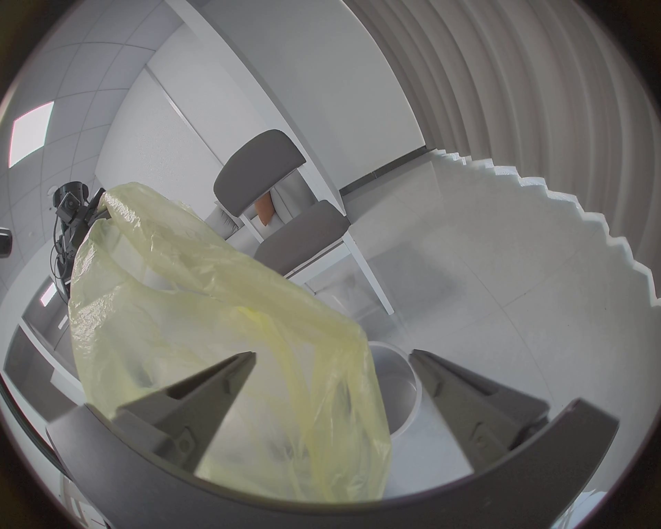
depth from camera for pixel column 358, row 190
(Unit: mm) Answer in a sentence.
From the lens, pixel column 358, row 190 is about 1805 millimeters away.

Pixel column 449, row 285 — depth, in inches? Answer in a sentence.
Looking through the camera, pixel column 449, row 285 is about 24.4 inches away.

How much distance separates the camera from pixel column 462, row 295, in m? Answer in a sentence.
The estimated depth of pixel column 462, row 295 from the camera is 0.560 meters.

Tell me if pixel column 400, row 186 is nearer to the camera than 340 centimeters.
yes

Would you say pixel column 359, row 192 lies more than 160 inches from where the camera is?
no

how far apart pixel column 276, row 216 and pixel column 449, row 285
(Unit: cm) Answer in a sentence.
From pixel column 276, row 216 to pixel column 449, row 285 it is 119.6 centimeters.

